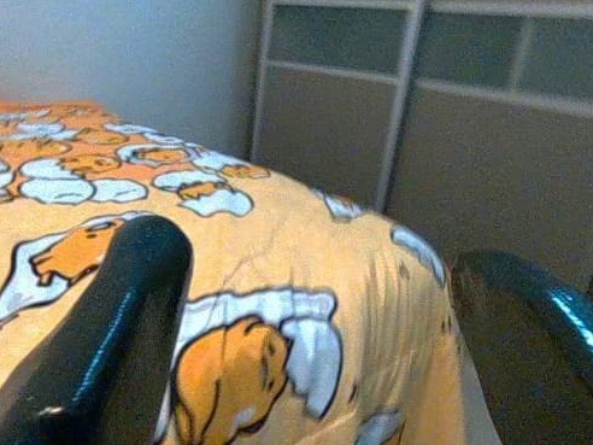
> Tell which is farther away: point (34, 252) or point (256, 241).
Point (256, 241)
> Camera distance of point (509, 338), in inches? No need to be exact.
3 inches
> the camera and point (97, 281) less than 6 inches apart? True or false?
True
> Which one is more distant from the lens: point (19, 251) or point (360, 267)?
Point (360, 267)
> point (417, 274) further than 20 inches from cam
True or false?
True
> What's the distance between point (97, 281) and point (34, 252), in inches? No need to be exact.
22 inches
